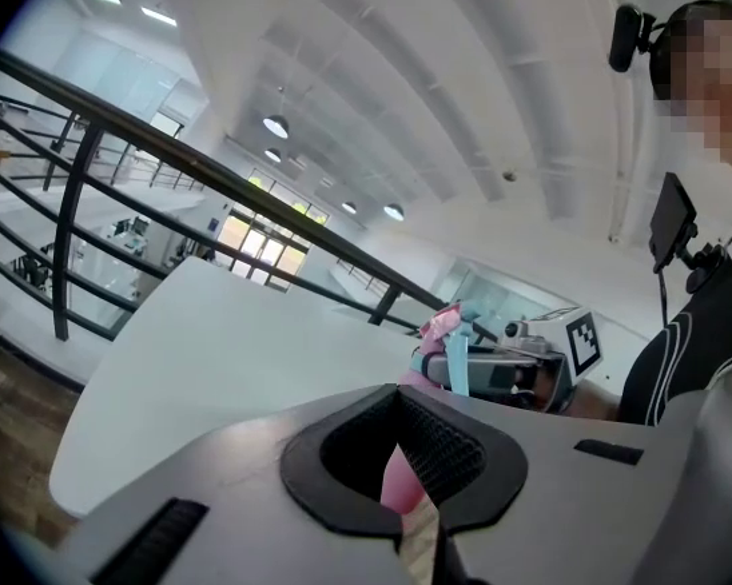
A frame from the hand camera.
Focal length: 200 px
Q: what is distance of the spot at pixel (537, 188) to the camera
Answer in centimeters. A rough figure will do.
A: 270 centimeters
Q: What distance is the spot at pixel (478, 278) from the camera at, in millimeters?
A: 5568 millimeters
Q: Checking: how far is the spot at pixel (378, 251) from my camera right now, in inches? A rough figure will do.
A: 266 inches
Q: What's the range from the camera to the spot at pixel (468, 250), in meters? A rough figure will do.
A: 4.34 meters
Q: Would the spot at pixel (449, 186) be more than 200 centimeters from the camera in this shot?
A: Yes
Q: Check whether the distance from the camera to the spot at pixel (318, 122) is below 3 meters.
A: No
